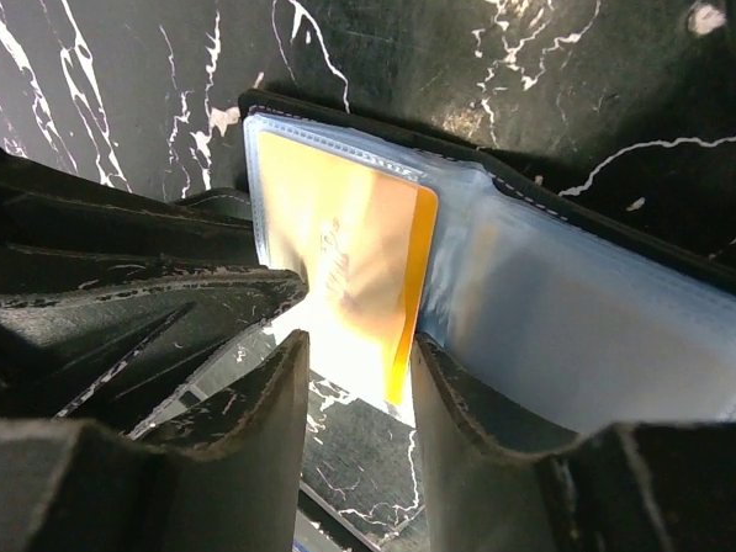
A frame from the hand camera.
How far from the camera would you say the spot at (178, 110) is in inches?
6.7 inches

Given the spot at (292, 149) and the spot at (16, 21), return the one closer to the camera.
The spot at (292, 149)

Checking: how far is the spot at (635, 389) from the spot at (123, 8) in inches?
7.4 inches

